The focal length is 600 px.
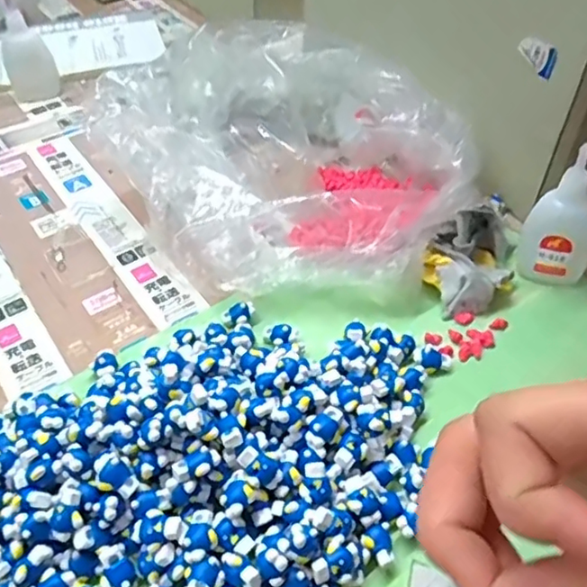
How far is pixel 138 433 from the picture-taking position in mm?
289

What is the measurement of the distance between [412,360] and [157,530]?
172mm

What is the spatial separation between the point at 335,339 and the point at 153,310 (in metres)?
0.124

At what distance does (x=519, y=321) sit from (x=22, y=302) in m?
0.328

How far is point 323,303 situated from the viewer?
15.72 inches

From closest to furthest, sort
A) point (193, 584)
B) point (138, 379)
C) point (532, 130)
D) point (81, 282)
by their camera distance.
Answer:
point (193, 584)
point (138, 379)
point (81, 282)
point (532, 130)

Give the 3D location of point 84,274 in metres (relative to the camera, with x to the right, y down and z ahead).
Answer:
(-0.147, -0.014, 0.421)

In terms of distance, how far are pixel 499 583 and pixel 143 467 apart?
18.3 centimetres

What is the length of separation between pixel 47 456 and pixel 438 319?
0.797 ft

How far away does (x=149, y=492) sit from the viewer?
0.927ft

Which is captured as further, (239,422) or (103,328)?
(103,328)

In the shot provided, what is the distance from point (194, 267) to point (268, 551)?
8.54 inches

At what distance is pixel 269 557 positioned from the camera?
0.835 ft

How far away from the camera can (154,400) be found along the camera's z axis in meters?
0.302

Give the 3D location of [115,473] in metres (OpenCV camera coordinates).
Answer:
(-0.082, 0.083, 0.278)

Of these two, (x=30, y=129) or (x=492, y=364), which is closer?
(x=492, y=364)

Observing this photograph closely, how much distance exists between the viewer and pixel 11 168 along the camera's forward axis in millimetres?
508

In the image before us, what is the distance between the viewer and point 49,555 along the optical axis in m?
0.271

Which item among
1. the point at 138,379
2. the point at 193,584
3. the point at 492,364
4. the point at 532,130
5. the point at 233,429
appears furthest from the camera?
the point at 532,130

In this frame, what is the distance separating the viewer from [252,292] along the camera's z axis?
389mm

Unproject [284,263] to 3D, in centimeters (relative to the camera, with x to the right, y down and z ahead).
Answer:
(-0.6, -1.9, 38.6)

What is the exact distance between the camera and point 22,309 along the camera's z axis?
1.309 feet

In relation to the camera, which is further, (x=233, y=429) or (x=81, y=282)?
(x=81, y=282)
